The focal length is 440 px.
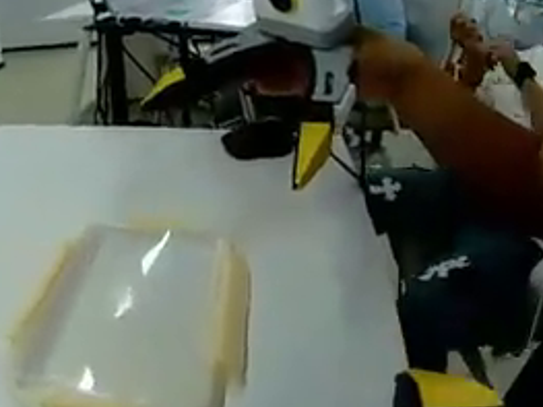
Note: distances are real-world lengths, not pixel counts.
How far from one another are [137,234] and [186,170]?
0.447 feet

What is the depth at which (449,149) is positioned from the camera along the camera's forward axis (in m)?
0.398

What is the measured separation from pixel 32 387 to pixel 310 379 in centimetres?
18.4

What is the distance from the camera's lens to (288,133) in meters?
0.555

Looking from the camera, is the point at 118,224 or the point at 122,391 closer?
the point at 122,391

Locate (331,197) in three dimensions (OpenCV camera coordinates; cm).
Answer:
(6.6, -0.6, 47.4)

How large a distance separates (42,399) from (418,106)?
0.387 m

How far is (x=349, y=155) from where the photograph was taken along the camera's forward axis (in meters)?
0.562

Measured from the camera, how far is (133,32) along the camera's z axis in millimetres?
613

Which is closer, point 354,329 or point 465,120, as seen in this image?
point 354,329

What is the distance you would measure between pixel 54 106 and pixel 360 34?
110.21 inches

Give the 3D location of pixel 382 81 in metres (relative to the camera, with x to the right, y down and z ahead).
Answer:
(0.106, -0.106, 0.378)

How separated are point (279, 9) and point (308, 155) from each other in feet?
0.429

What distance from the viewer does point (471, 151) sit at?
388mm

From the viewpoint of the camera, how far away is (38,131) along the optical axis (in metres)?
0.575

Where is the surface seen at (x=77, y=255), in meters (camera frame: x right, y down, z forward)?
(-0.165, 0.046, 0.346)

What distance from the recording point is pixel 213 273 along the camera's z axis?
0.354 meters

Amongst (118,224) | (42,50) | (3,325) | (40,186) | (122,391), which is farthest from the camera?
(42,50)

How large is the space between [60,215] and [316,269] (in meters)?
0.256

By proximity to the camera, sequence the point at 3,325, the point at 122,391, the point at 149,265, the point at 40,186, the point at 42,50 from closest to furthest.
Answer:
the point at 122,391 < the point at 3,325 < the point at 149,265 < the point at 40,186 < the point at 42,50

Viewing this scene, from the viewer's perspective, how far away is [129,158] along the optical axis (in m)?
0.517

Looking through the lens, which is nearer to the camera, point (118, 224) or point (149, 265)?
point (149, 265)

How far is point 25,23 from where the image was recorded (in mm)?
3919
